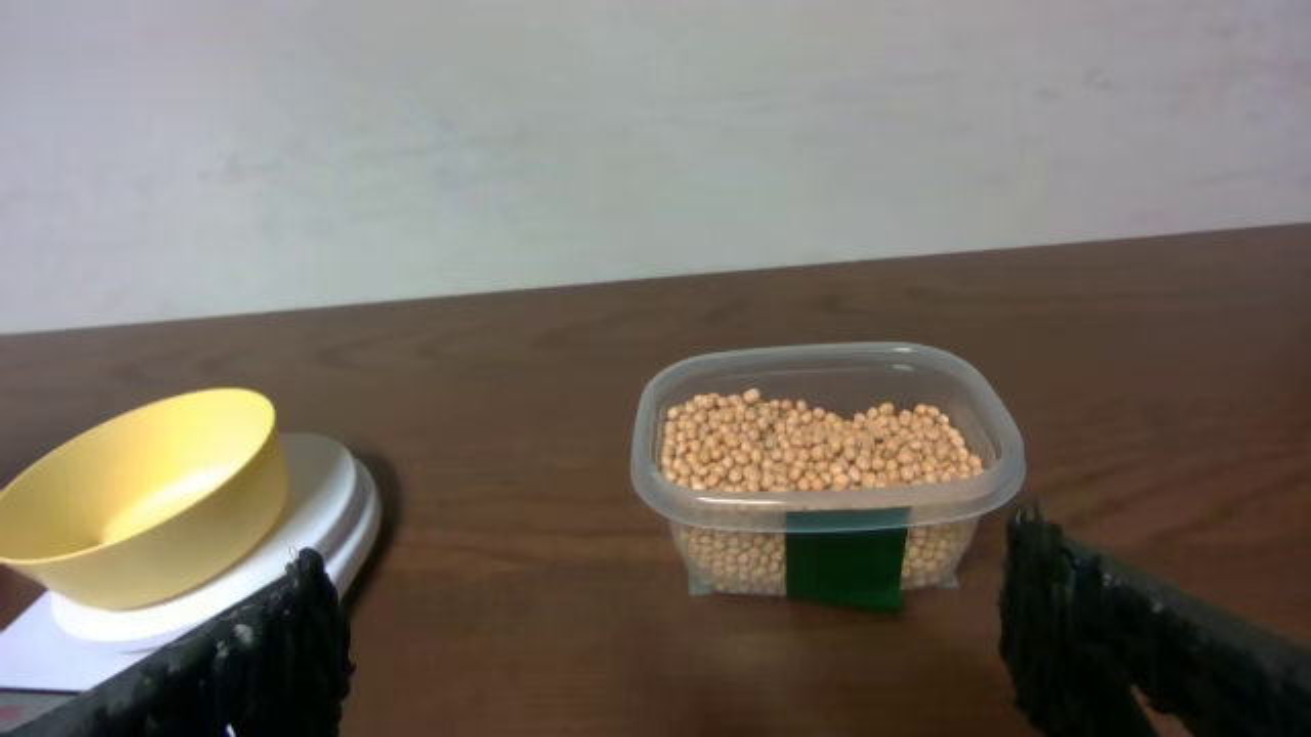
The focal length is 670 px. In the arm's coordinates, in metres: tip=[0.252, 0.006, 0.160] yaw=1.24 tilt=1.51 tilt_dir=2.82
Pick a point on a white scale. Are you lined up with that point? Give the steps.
White scale: at (70, 643)
Spot straight below the gripper: below the picture
Offset right in the picture ≈ -0.275 m
Offset up in the picture ≈ 0.131 m
Picture right, in the arm's axes = (cos(yaw), sin(yaw)) = (cos(1.24), sin(1.24)) = (0.325, 0.946)
Picture up, in the arm's axes = (-sin(yaw), cos(yaw)) = (-0.946, 0.325)
Move = offset right × picture right + offset up × picture up = -0.275 × (0.325, 0.946) + 0.131 × (-0.946, 0.325) = (-0.213, -0.218) m
New position = tip + move = (0.252, 0.006) + (-0.213, -0.218) = (0.039, -0.212) m
Length of the move = √((-0.213)² + (-0.218)²) = 0.305 m
Lined up (within 0.02 m)? 0.305 ≥ 0.02, so no
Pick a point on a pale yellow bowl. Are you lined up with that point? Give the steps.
Pale yellow bowl: at (103, 490)
Spot straight below the gripper: below the picture
Offset right in the picture ≈ -0.286 m
Offset up in the picture ≈ 0.190 m
Picture right, in the arm's axes = (cos(yaw), sin(yaw)) = (cos(1.24), sin(1.24)) = (0.325, 0.946)
Picture up, in the arm's axes = (-sin(yaw), cos(yaw)) = (-0.946, 0.325)
Move = offset right × picture right + offset up × picture up = -0.286 × (0.325, 0.946) + 0.190 × (-0.946, 0.325) = (-0.273, -0.209) m
New position = tip + move = (0.252, 0.006) + (-0.273, -0.209) = (-0.021, -0.203) m
Length of the move = √((-0.273)² + (-0.209)²) = 0.344 m
Lined up (within 0.02 m)? 0.344 ≥ 0.02, so no
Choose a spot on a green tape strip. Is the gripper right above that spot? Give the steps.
Green tape strip: at (844, 564)
Spot straight below the gripper: below the picture
Offset right in the picture ≈ 0.066 m
Offset up in the picture ≈ 0.135 m
Picture right, in the arm's axes = (cos(yaw), sin(yaw)) = (cos(1.24), sin(1.24)) = (0.325, 0.946)
Picture up, in the arm's axes = (-sin(yaw), cos(yaw)) = (-0.946, 0.325)
Move = offset right × picture right + offset up × picture up = 0.066 × (0.325, 0.946) + 0.135 × (-0.946, 0.325) = (-0.106, 0.106) m
New position = tip + move = (0.252, 0.006) + (-0.106, 0.106) = (0.146, 0.112) m
Length of the move = √((-0.106)² + 0.106²) = 0.150 m
Lined up (within 0.02 m)? 0.150 ≥ 0.02, so no
